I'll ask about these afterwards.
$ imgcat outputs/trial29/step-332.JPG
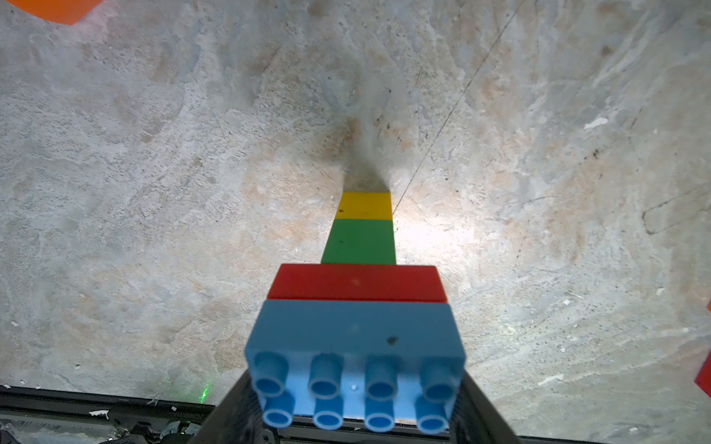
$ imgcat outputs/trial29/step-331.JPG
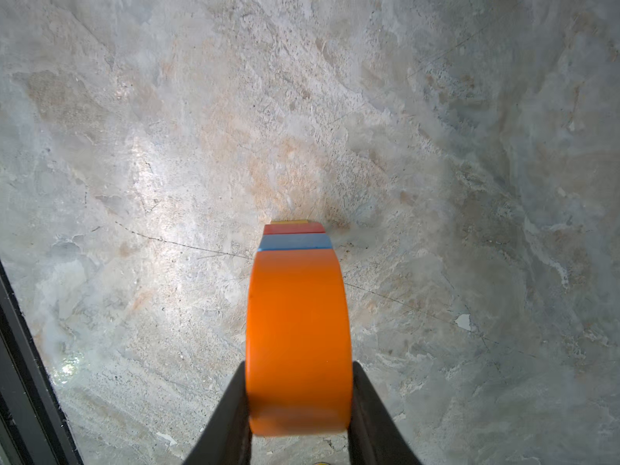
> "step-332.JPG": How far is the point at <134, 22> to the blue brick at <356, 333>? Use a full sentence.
The distance separating the point at <134, 22> and the blue brick at <356, 333> is roughly 19.4 cm.
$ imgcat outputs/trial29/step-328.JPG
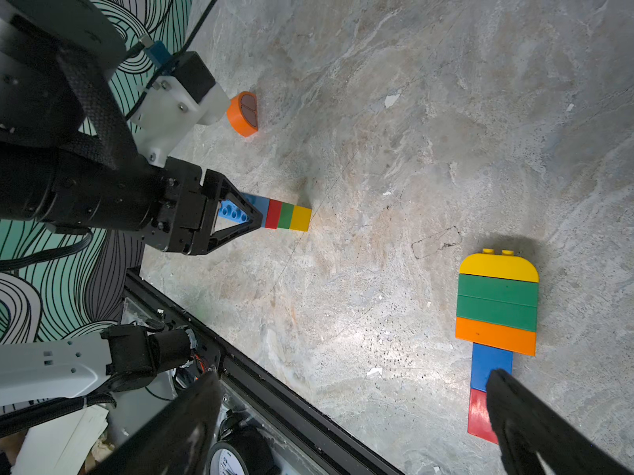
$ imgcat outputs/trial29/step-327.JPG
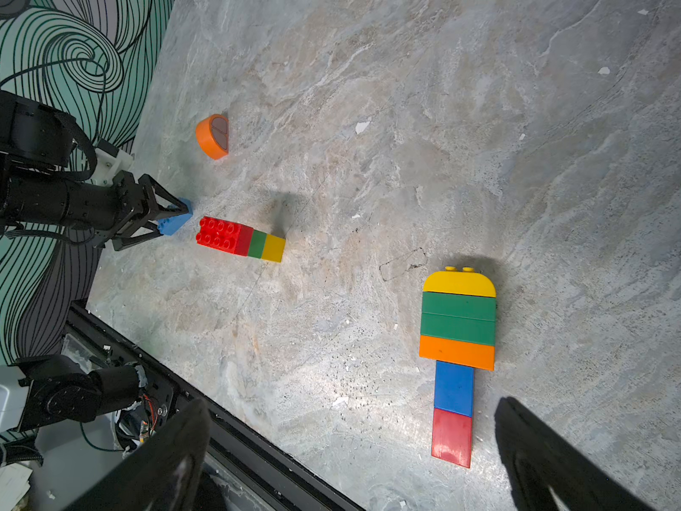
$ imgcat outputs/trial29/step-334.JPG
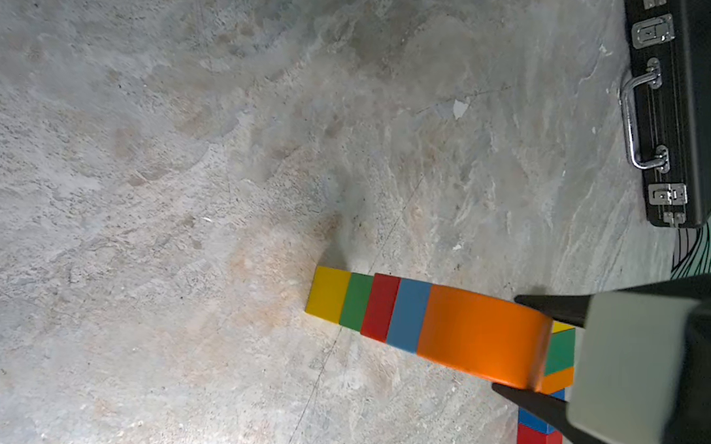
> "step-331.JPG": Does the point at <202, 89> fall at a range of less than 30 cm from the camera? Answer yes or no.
yes
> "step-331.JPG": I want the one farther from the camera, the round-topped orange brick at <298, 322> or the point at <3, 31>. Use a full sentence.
Measured from the camera, the farther of the round-topped orange brick at <298, 322> and the point at <3, 31> is the point at <3, 31>.
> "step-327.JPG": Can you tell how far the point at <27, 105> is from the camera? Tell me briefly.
The depth of the point at <27, 105> is 31.5 cm.
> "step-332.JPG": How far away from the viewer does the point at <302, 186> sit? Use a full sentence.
In camera coordinates, the point at <302, 186> has a depth of 18.2 cm.
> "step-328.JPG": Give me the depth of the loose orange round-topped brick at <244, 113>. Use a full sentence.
The loose orange round-topped brick at <244, 113> sits 45.9 cm from the camera.
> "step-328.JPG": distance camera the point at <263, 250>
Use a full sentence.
The camera sees the point at <263, 250> at a depth of 45.1 cm.
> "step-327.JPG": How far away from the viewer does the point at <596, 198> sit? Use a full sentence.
From the lens, the point at <596, 198> is about 25.3 cm away.
